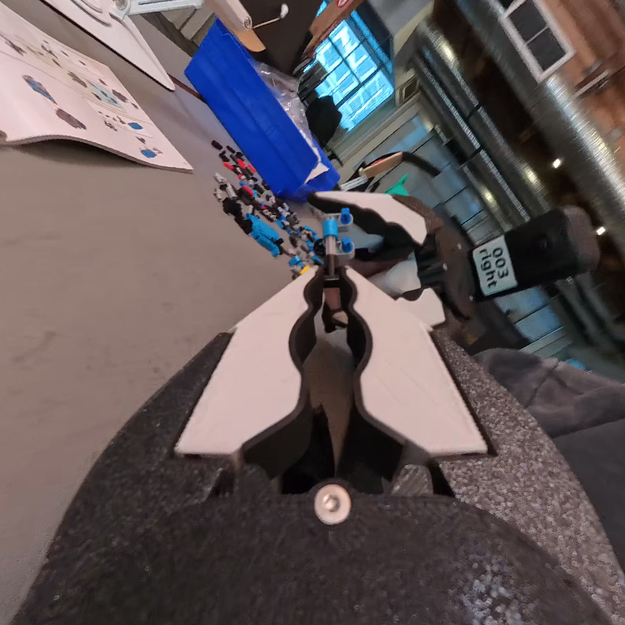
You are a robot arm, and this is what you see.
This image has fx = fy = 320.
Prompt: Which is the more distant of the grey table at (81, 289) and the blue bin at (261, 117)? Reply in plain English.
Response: As for the grey table at (81, 289) and the blue bin at (261, 117), the farther away is the blue bin.

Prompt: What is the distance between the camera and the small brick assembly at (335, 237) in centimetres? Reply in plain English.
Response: Seen from the camera, the small brick assembly at (335, 237) lies at a depth of 15.5cm.

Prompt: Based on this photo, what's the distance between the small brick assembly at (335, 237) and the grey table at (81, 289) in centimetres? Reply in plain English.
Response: The real-world distance between the small brick assembly at (335, 237) and the grey table at (81, 289) is approximately 13.1cm.

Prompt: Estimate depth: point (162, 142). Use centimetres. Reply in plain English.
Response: From the viewpoint of this photo, point (162, 142) is 32.9cm away.

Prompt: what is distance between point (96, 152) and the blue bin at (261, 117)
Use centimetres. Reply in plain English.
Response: The Euclidean distance from point (96, 152) to the blue bin at (261, 117) measures 36.3cm.

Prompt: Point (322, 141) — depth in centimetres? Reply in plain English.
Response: The camera depth at point (322, 141) is 320.6cm.

